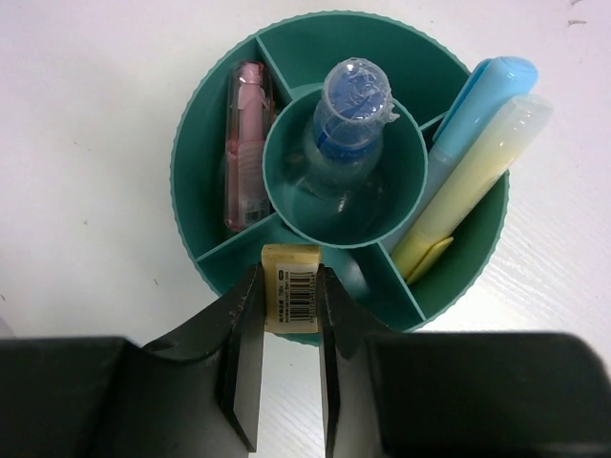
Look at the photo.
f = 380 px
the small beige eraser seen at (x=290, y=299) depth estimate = 14 centimeters
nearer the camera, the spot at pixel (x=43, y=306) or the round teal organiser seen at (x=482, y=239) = The round teal organiser seen at (x=482, y=239)
